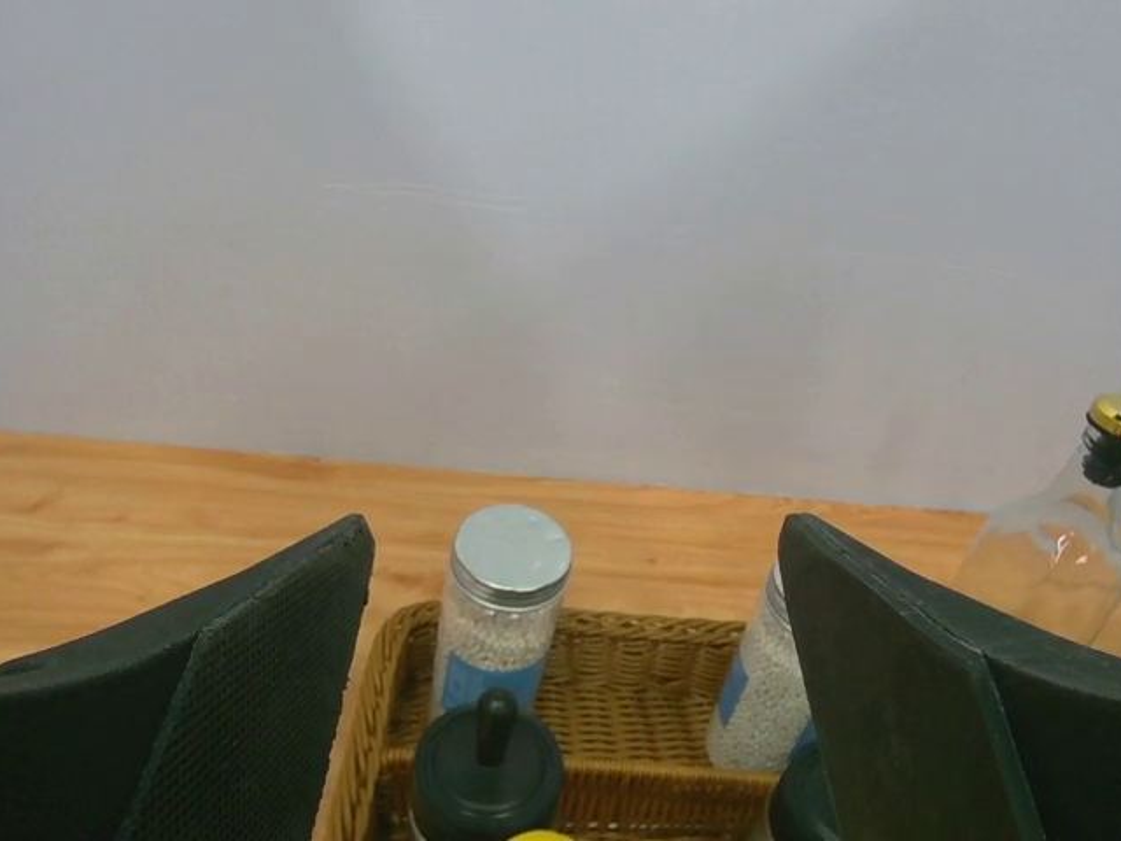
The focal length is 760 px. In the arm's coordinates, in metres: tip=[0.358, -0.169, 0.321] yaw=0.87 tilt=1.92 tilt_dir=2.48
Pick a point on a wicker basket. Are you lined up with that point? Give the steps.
Wicker basket: pixel (633, 675)
Spot straight below the gripper: below the picture
Error right in the picture ≈ 0.070 m
Error up in the picture ≈ 0.216 m
Picture right, in the arm's axes = (cos(yaw), sin(yaw)) = (cos(0.87), sin(0.87)) = (0.645, 0.764)
Picture up, in the arm's axes = (-sin(yaw), cos(yaw)) = (-0.764, 0.645)
Move = error right × picture right + error up × picture up = 0.070 × (0.645, 0.764) + 0.216 × (-0.764, 0.645) = (-0.120, 0.193) m
Goal = tip + move = (0.358, -0.169) + (-0.120, 0.193) = (0.238, 0.024) m
Length of the move = √((-0.120)² + 0.193²) = 0.227 m
Lined up (within 0.02 m)? 0.227 ≥ 0.02, so no
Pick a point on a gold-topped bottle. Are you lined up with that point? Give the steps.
Gold-topped bottle: pixel (1046, 568)
Spot straight below the gripper: below the picture
Error right in the picture ≈ 0.234 m
Error up in the picture ≈ 0.154 m
Picture right, in the arm's axes = (cos(yaw), sin(yaw)) = (cos(0.87), sin(0.87)) = (0.645, 0.764)
Picture up, in the arm's axes = (-sin(yaw), cos(yaw)) = (-0.764, 0.645)
Move = error right × picture right + error up × picture up = 0.234 × (0.645, 0.764) + 0.154 × (-0.764, 0.645) = (0.033, 0.278) m
Goal = tip + move = (0.358, -0.169) + (0.033, 0.278) = (0.391, 0.109) m
Length of the move = √(0.033² + 0.278²) = 0.280 m
Lined up (within 0.02 m)? 0.280 ≥ 0.02, so no
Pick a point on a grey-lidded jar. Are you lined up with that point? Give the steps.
Grey-lidded jar: pixel (510, 551)
Spot straight below the gripper: below the picture
Error right in the picture ≈ -0.014 m
Error up in the picture ≈ 0.159 m
Picture right, in the arm's axes = (cos(yaw), sin(yaw)) = (cos(0.87), sin(0.87)) = (0.645, 0.764)
Picture up, in the arm's axes = (-sin(yaw), cos(yaw)) = (-0.764, 0.645)
Move = error right × picture right + error up × picture up = -0.014 × (0.645, 0.764) + 0.159 × (-0.764, 0.645) = (-0.131, 0.092) m
Goal = tip + move = (0.358, -0.169) + (-0.131, 0.092) = (0.227, -0.077) m
Length of the move = √((-0.131)² + 0.092²) = 0.160 m
Lined up (within 0.02 m)? 0.160 ≥ 0.02, so no
